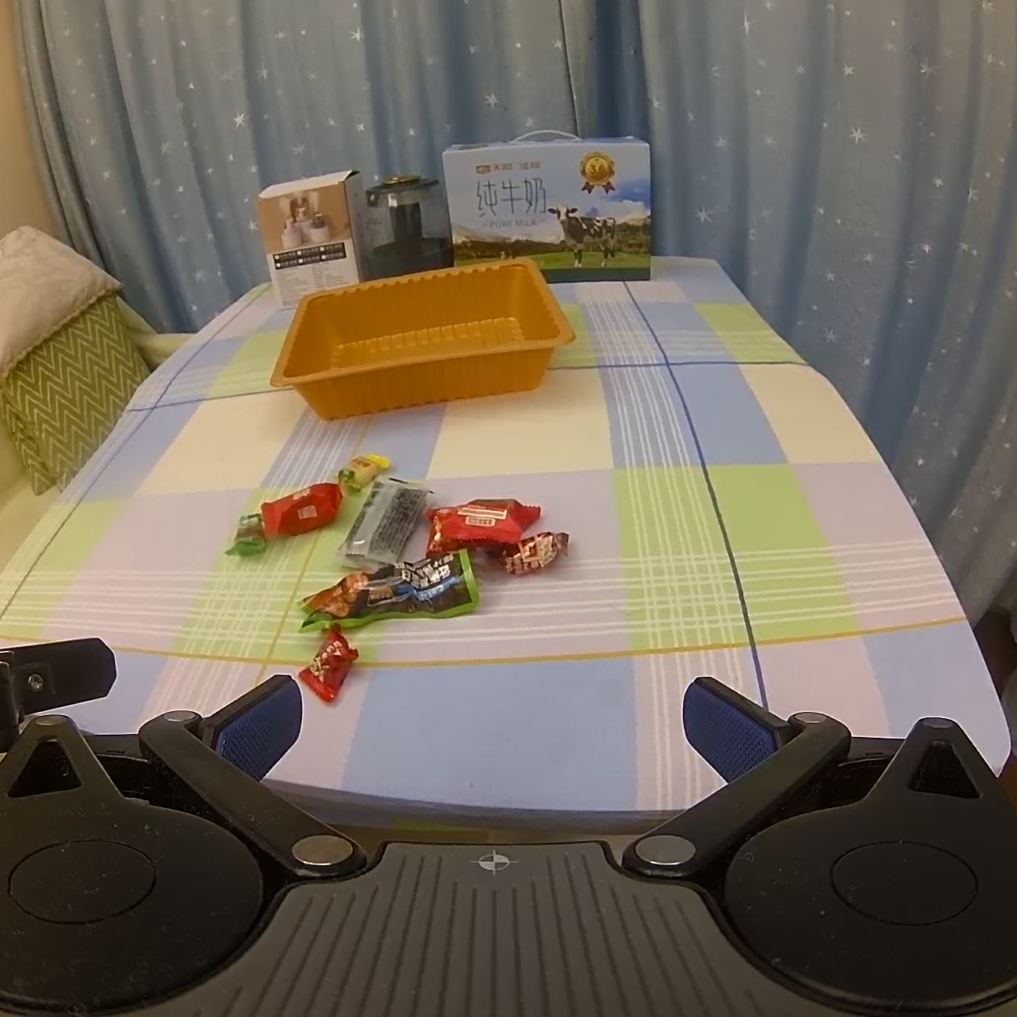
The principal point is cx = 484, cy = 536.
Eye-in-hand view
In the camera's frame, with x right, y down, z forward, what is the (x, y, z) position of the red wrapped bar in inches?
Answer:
(-0.2, -0.4, 14.2)
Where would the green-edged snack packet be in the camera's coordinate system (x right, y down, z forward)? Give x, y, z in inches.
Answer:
(-2.1, 1.2, 13.8)
